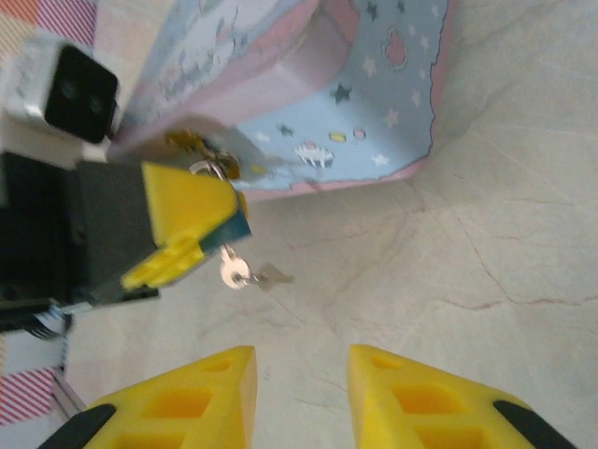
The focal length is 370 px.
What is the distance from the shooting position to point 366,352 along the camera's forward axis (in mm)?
84

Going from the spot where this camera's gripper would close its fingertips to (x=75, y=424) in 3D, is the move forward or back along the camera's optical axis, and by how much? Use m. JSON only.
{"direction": "back", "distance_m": 0.033}

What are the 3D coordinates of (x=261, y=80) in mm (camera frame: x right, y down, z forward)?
(-10, -45, 114)

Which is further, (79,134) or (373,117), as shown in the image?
(79,134)

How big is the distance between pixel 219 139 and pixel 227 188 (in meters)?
0.021

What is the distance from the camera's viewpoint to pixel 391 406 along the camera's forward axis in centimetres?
6.3

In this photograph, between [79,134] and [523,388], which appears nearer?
[523,388]

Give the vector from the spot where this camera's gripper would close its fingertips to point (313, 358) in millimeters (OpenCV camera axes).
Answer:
(10, 49, 139)

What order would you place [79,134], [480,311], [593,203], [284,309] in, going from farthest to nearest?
[284,309] > [79,134] > [480,311] > [593,203]

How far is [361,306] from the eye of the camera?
0.210 m

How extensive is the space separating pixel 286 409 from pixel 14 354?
2.073ft

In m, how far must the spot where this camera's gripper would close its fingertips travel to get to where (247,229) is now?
0.085

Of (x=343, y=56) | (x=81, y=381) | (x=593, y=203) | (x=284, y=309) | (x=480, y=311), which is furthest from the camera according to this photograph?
(x=81, y=381)

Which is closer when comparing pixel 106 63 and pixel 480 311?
pixel 480 311

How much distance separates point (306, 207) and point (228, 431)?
0.622ft

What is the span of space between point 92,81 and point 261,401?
22.9 centimetres

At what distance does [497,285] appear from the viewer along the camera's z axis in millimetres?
160

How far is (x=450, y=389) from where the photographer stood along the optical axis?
6.8cm

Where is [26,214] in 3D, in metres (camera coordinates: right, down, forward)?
(-0.111, -0.005, 0.151)

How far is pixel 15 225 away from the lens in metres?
0.145

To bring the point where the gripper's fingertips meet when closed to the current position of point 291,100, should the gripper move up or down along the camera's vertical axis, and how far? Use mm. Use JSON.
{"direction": "up", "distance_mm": 76}

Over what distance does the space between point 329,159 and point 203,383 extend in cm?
10.3

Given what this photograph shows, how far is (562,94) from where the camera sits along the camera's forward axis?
14.8 cm

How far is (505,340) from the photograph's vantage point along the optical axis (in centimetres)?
15.6

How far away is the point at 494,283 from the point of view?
0.161 metres

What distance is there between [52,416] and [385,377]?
80.2 cm

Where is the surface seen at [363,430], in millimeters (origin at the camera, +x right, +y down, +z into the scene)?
(14, 42, 74)
